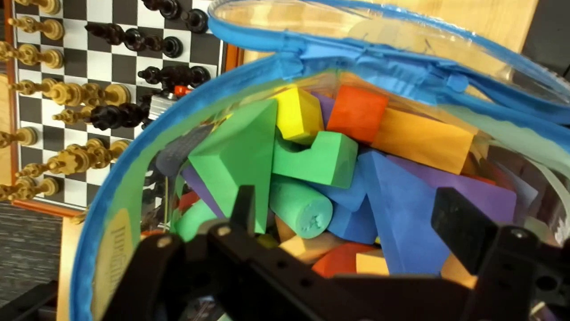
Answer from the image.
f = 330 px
<question>Which sits further from the lens, the green triangular wedge at pixel (236, 155) or the spot at (167, 34)?</question>
<answer>The spot at (167, 34), by depth.</answer>
<question>For this image, determine the depth of the spot at (201, 72). [mm] No need to be exact.</question>
<answer>About 427 mm from the camera.</answer>
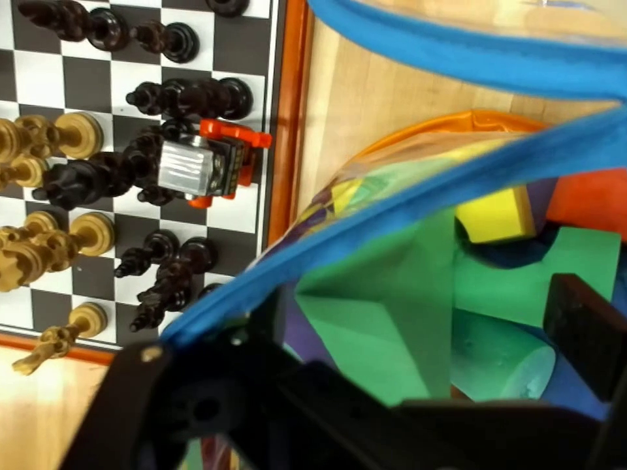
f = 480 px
<question>Which sits further from the lens, the green wedge-like block at pixel (367, 339) or the chessboard at pixel (38, 297)?</question>
<answer>The chessboard, by depth.</answer>
<question>For this image, determine the depth of the spot at (477, 241). [mm] No need to be exact.</question>
<answer>About 186 mm from the camera.</answer>
